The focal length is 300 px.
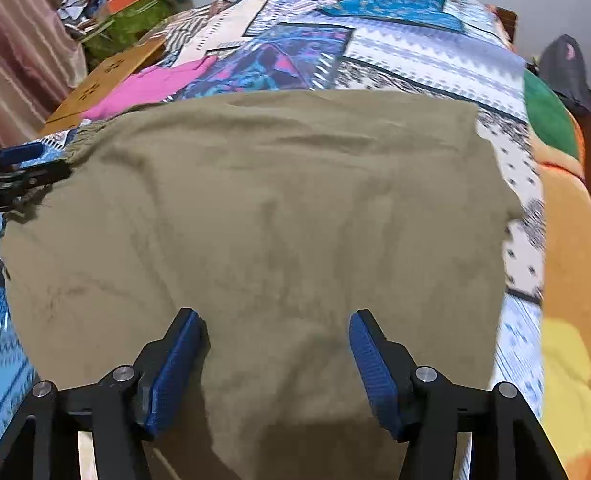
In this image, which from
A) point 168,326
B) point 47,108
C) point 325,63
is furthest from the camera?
point 47,108

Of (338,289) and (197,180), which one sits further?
(197,180)

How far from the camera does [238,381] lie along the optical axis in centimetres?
10.4

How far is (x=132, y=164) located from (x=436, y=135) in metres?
0.230

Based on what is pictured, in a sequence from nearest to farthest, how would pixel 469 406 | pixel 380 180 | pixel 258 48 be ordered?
pixel 469 406
pixel 380 180
pixel 258 48

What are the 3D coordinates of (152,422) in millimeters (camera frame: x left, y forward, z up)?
(35, 58, -46)

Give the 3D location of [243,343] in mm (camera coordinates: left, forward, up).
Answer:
(21, 114, -42)

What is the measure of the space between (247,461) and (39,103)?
1.978 meters

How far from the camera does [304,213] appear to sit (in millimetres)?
155

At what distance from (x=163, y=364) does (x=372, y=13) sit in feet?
1.538

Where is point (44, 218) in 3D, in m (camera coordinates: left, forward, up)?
(0.180, 0.157, 0.016)

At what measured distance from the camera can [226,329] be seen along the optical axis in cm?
11.7

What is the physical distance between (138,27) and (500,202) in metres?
1.810

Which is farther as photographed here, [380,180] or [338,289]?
[380,180]

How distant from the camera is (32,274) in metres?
0.125

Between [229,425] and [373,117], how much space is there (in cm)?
23.4

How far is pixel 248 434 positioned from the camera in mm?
94

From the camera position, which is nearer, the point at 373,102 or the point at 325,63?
the point at 373,102

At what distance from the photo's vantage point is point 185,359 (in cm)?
9.1

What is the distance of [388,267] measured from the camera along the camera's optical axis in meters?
0.145

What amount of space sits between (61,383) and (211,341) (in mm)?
78

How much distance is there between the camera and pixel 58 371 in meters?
0.094

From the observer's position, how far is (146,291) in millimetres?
125
